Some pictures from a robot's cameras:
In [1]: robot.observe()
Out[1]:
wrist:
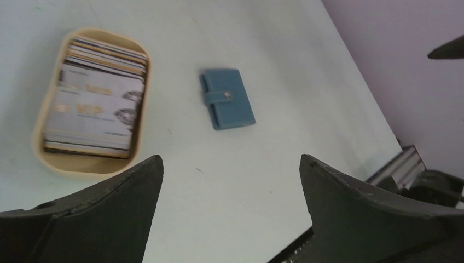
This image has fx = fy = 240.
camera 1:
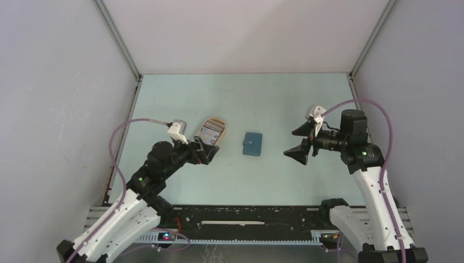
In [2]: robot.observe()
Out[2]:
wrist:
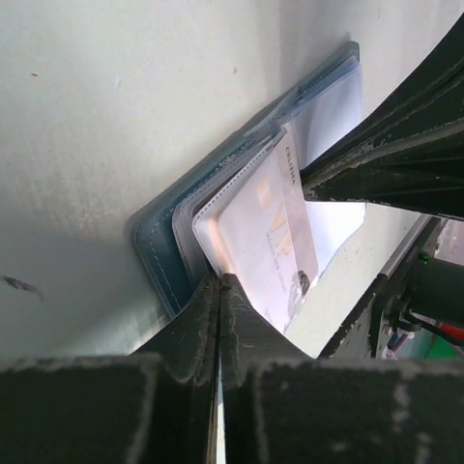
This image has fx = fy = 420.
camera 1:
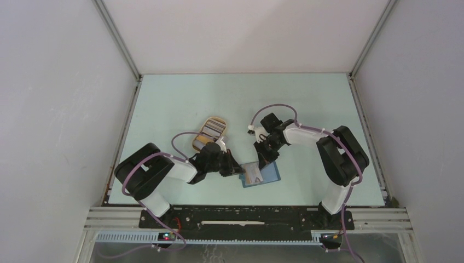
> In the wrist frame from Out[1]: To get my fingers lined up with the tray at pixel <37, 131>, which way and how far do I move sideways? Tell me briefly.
My estimate is 7.9 in to the left.
